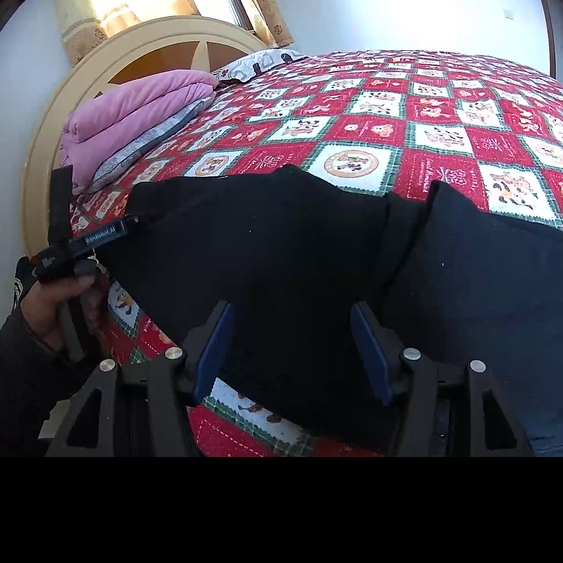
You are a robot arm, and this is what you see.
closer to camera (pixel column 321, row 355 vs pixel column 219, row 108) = pixel column 321, row 355
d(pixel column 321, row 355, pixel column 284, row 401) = 0.034 metres
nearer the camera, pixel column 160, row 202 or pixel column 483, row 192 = pixel column 483, row 192
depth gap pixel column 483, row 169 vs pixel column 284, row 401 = 0.067 metres
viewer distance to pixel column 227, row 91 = 0.867 metres
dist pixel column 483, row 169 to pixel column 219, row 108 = 0.682 metres
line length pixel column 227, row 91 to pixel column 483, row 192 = 0.978 metres
